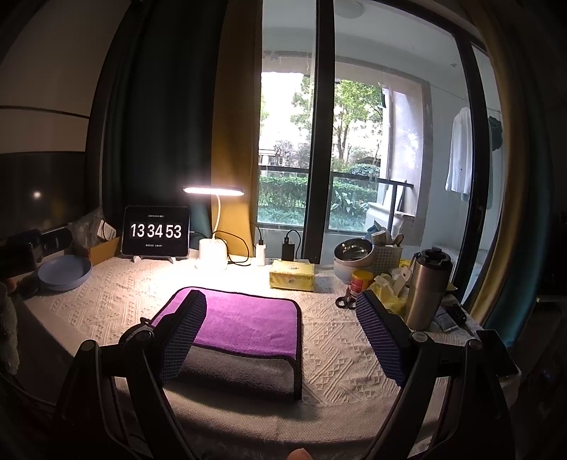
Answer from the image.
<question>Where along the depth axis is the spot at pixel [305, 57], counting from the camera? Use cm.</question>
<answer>123.4 centimetres</answer>
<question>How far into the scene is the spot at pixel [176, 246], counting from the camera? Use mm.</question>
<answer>678 millimetres</answer>
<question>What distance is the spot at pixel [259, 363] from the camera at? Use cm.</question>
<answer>29.8 centimetres</answer>
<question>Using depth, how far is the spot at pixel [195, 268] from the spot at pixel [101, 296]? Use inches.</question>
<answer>12.3 inches</answer>
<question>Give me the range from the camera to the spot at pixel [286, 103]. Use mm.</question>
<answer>1281 millimetres</answer>
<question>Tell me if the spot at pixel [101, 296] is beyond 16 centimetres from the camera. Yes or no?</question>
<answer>yes</answer>
